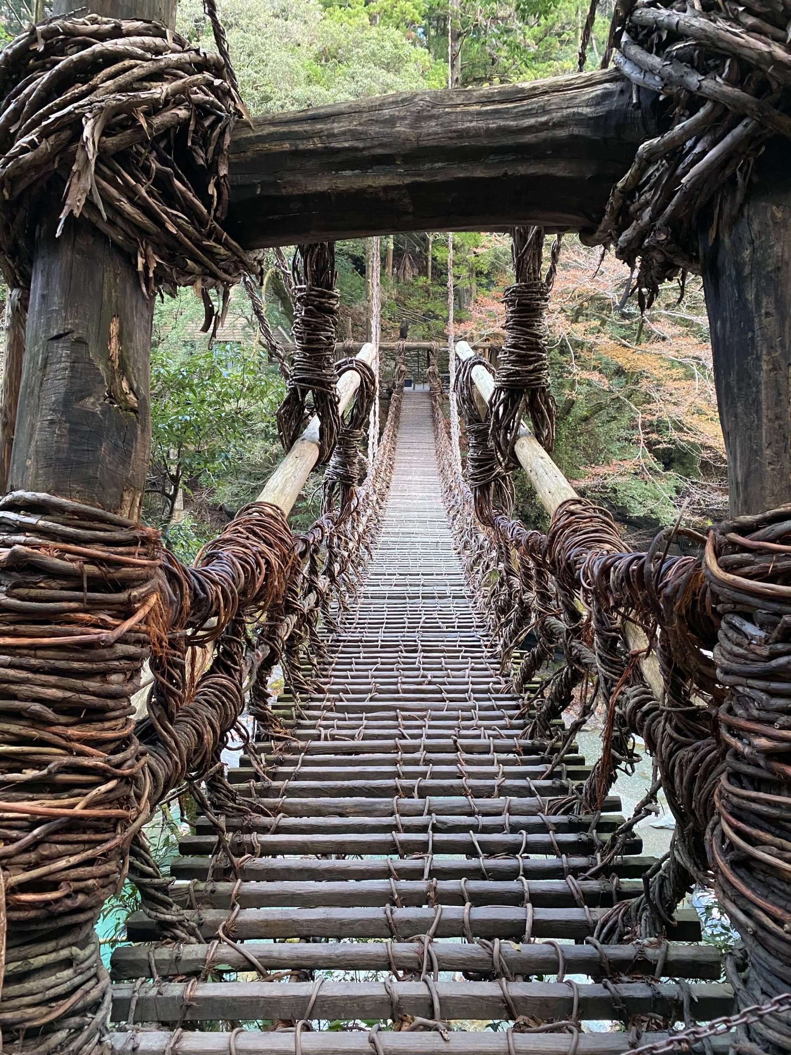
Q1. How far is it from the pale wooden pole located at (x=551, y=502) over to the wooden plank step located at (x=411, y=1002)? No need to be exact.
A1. Around 2.1 metres, point to point.

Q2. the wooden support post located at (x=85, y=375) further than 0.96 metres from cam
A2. Yep.

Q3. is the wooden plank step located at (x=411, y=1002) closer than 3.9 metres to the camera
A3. Yep.

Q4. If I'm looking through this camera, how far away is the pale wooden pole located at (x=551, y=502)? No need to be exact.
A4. Its depth is about 3.4 metres.

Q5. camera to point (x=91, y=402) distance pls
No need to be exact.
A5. Estimated at 1.9 metres.

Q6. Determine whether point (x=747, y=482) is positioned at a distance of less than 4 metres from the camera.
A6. Yep.

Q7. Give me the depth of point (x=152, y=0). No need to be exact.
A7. I'd say 2.0 metres.

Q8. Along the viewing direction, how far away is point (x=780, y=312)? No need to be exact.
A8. Roughly 1.8 metres.

